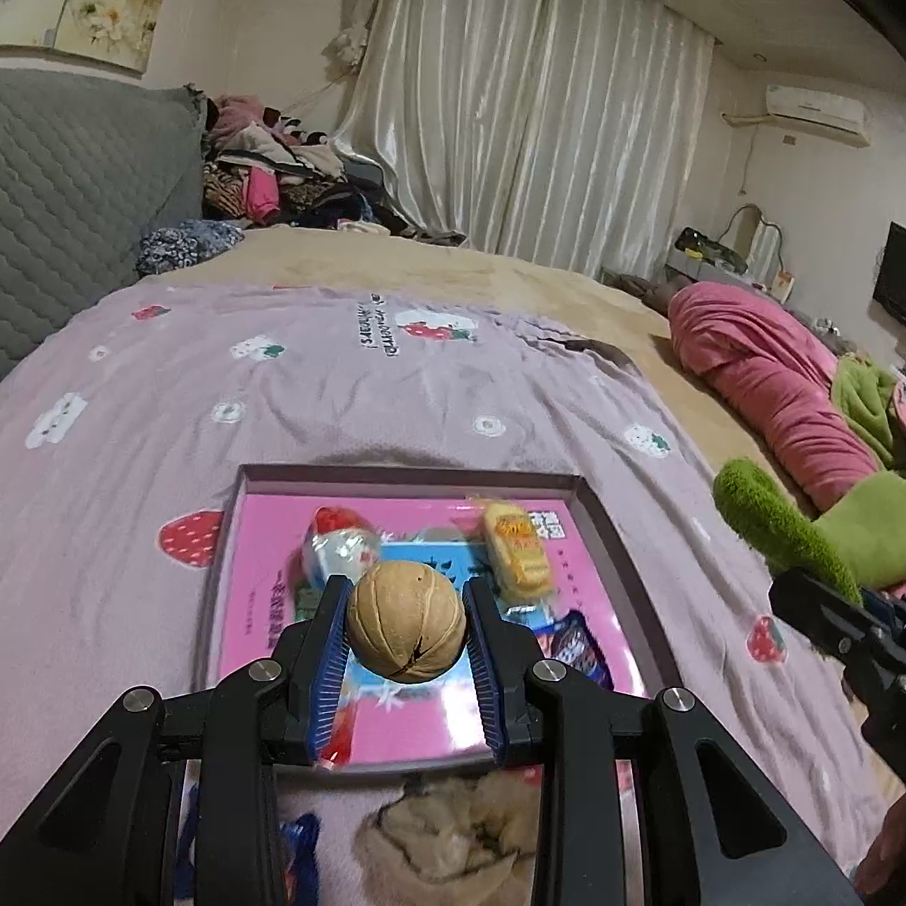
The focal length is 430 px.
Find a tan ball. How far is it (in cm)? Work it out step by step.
Position in the image: (407, 622)
Edges: (347, 622), (466, 622)
Apparent size = 466 - 347 = 119 px
Real size ~ 2.9 cm
Distance = focal length * real size / apparent size = 430 * 2.9 / 119 = 10.5 cm
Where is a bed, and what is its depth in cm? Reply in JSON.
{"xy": [71, 523], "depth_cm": 26.9}
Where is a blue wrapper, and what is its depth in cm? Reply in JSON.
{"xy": [580, 645], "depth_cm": 25.2}
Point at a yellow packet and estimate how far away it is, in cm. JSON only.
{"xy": [517, 551], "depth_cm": 30.1}
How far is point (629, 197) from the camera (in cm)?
209.5
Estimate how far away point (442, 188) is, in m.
2.015
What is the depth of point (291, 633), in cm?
9.6
